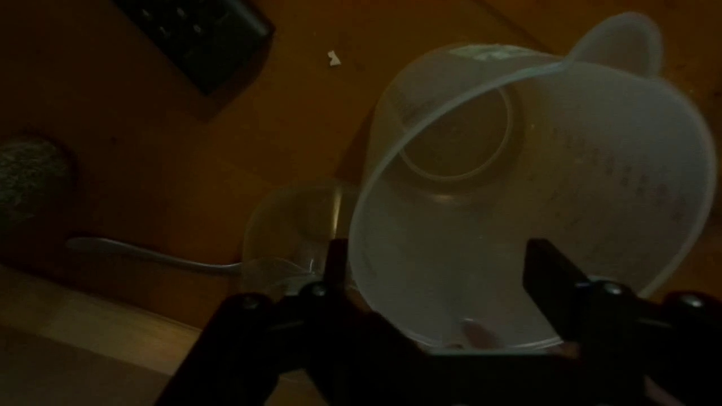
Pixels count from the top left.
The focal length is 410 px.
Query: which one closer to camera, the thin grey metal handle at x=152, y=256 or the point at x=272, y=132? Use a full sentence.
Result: Depth-wise, of the thin grey metal handle at x=152, y=256 and the point at x=272, y=132, the nearer is the point at x=272, y=132.
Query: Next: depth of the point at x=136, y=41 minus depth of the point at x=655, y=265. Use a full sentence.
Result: The depth of the point at x=136, y=41 exceeds that of the point at x=655, y=265 by 70 millimetres.
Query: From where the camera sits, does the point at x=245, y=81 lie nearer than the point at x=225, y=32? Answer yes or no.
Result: No.
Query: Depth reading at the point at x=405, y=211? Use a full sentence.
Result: From the look of it, the point at x=405, y=211 is 254 millimetres from the camera.
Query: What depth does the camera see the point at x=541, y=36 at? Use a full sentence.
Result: The distance between the lens and the point at x=541, y=36 is 240 millimetres.
